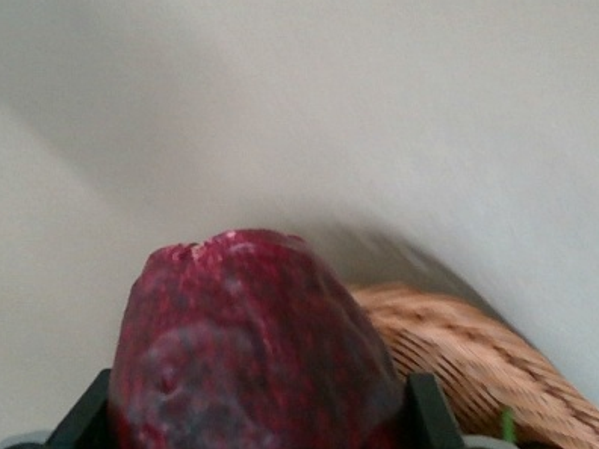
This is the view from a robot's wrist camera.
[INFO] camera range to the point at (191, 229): 33.5 centimeters.
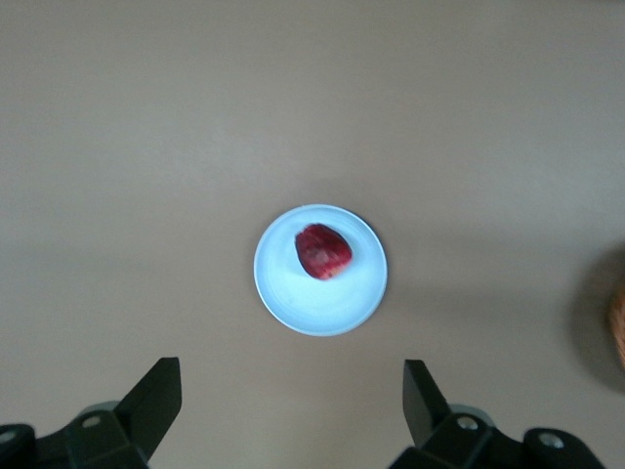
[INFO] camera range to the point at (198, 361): 62.9 centimeters.
